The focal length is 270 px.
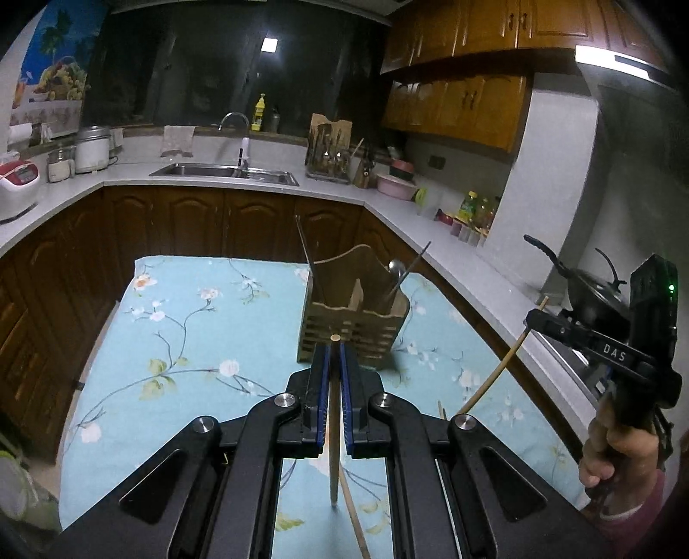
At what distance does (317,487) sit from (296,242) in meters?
1.268

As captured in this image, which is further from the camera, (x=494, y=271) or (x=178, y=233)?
(x=178, y=233)

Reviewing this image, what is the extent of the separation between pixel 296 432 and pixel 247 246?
4.519ft

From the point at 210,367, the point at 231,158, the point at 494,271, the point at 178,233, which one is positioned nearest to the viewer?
the point at 210,367

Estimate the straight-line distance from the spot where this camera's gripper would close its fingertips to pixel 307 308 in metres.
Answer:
0.228

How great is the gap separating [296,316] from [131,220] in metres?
1.197

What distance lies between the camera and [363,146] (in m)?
1.596

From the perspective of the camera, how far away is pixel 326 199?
4.346 ft

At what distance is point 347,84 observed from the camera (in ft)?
5.157

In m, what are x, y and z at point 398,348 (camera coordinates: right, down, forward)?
(0.129, 0.127, 0.490)

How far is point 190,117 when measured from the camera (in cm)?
142.0

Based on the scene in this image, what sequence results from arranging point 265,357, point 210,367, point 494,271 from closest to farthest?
point 210,367, point 265,357, point 494,271

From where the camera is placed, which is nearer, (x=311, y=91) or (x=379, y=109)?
(x=311, y=91)

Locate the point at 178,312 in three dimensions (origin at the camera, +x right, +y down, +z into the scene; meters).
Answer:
(-0.280, 0.056, 0.427)

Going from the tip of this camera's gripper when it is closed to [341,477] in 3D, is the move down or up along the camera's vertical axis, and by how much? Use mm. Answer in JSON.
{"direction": "down", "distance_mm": 199}

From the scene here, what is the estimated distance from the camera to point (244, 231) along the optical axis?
4.276 feet

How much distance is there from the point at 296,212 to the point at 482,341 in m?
1.062

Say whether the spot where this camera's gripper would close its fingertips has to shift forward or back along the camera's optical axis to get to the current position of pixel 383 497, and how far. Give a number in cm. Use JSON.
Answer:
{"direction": "forward", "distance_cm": 10.7}

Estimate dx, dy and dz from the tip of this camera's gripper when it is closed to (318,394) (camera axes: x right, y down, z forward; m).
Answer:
(-0.004, 0.000, -0.053)

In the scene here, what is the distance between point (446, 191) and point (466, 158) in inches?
10.39

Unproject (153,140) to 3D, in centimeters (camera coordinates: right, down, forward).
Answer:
(-121.0, -96.6, 131.2)

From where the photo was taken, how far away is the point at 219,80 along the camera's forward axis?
1347 millimetres

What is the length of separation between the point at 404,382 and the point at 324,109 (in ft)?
6.170

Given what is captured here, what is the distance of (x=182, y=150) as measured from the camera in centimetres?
140.3

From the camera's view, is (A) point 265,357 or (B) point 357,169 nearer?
(A) point 265,357

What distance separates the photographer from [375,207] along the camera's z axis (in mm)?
1308

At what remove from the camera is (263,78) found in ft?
4.667
